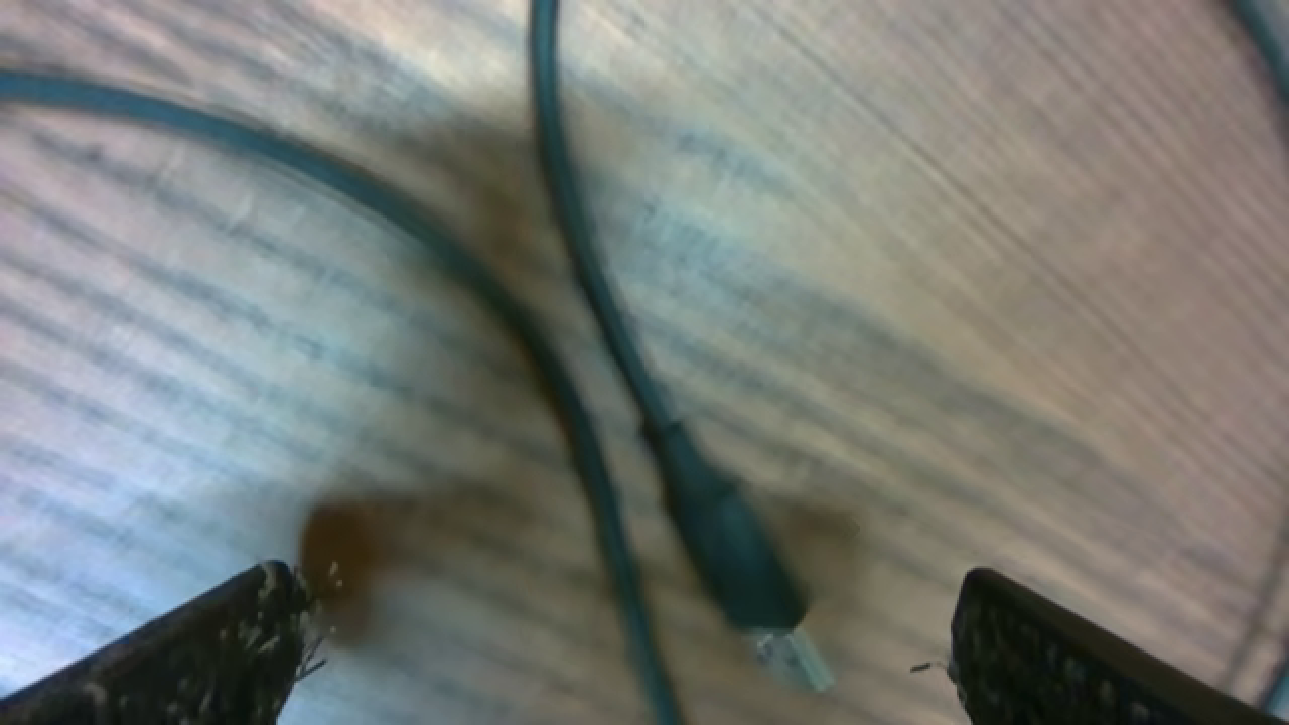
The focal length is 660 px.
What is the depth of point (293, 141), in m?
0.093
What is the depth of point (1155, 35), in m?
0.117
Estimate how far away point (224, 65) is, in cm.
9.0
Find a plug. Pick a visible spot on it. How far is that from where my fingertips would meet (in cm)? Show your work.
Where the fingertips would meet: pixel (637, 598), depth ≈ 9.5 cm
Plug: pixel (746, 574), depth ≈ 11.5 cm
Ahead = object depth − fingertip depth = 11.5 − 9.5 = 2.0 cm
Right of the fingertips ≈ 1.9 cm
Down from the fingertips ≈ 0.3 cm
Distance = √(ahead² + right² + down²) = √(2.0² + 1.9² + 0.3²) = 2.8 cm
